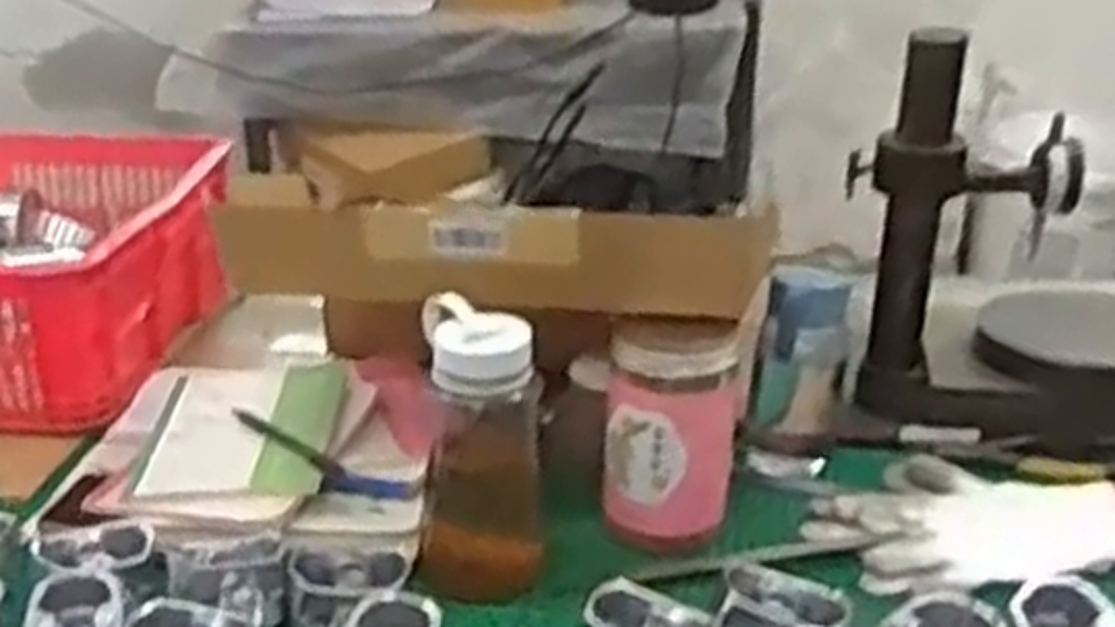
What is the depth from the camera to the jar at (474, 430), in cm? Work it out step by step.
Edges: (484, 309), (480, 604)
Real span across the line of sight ≈ 19.3 cm
Span in the image = √((484 - 480)² + (604 - 309)²) = 295 px
Focal length ≈ 1410 px
Distance from the camera = focal length · real span / span in the image = 1410 · 19.3 / 295 = 92.2 cm
